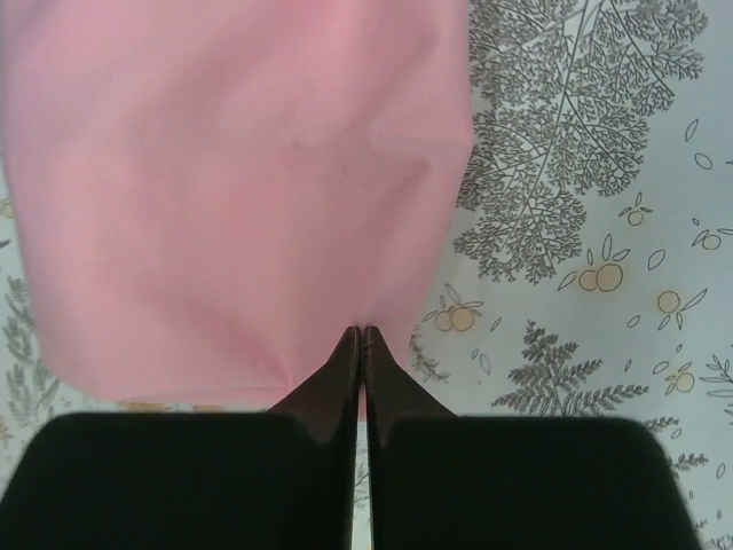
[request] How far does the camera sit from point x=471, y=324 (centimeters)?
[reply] 19.1cm.
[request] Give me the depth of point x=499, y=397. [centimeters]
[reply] 19.3cm.
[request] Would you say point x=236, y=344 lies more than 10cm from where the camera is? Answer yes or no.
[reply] Yes.
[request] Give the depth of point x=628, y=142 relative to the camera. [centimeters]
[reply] 16.7cm.
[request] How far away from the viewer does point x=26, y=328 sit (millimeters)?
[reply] 239mm.
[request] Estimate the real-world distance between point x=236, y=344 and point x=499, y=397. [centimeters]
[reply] 11.6cm.
